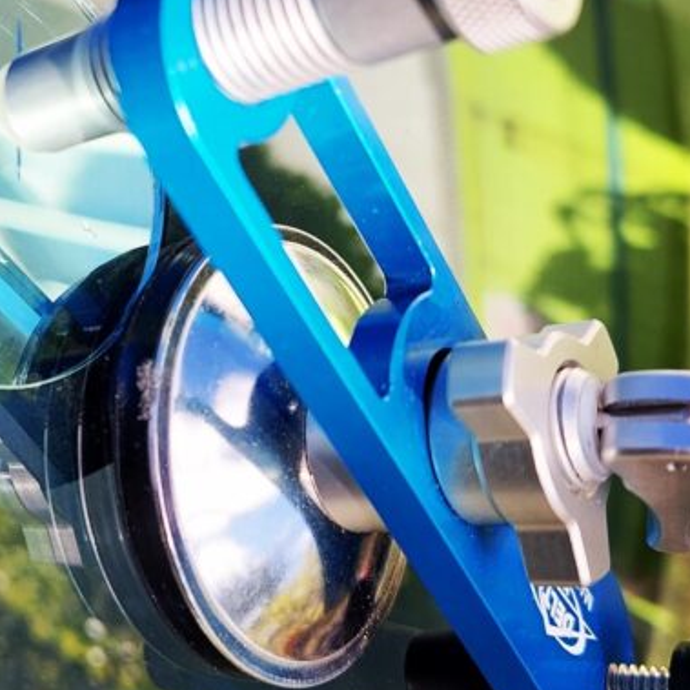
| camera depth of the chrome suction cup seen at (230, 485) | 28.0 centimetres |
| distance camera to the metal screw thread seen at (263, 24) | 22.3 centimetres |
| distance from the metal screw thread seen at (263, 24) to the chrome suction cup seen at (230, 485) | 8.2 centimetres |
